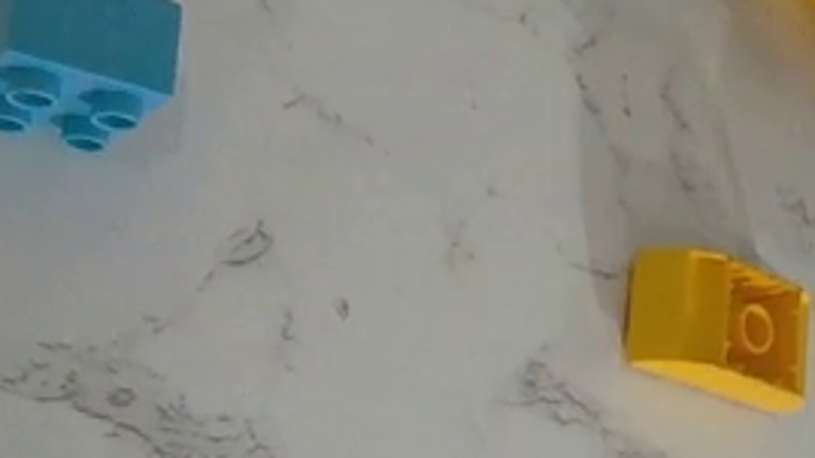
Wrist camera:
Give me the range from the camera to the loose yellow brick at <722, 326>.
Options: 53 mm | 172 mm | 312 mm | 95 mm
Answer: 312 mm
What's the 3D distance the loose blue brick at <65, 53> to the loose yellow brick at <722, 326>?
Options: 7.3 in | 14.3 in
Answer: 7.3 in
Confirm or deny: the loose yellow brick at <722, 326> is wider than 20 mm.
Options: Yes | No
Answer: Yes
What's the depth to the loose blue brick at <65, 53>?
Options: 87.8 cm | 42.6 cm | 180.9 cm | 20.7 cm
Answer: 20.7 cm
